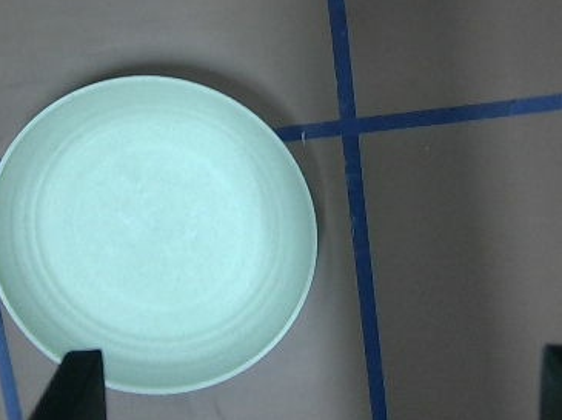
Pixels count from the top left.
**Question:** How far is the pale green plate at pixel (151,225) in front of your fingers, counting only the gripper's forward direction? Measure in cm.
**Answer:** Roughly 28.7 centimeters.

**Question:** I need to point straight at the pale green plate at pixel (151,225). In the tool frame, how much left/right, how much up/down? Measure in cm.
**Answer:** It's 8.3 centimeters to the left and 4.7 centimeters down in the gripper's frame.

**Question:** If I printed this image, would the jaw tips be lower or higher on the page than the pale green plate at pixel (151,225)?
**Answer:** The jaw tips are lower in the image.

